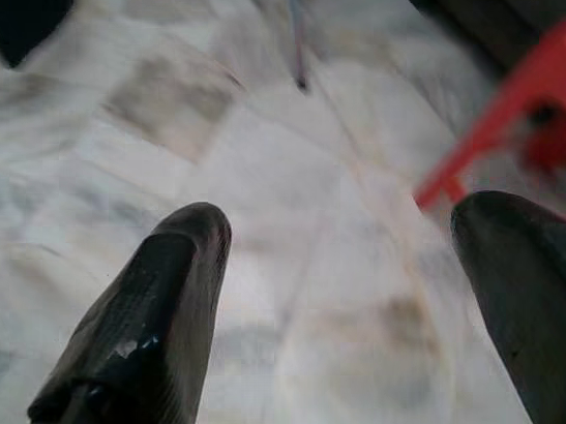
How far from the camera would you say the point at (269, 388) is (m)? Around 0.72 m.
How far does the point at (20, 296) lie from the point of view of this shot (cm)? About 80 cm.
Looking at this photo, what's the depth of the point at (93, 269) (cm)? 83 cm or so.
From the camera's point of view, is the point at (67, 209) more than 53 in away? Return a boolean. false
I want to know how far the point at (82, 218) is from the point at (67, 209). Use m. 0.04 m
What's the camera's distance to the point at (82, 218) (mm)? The camera is 880 mm from the point at (82, 218).
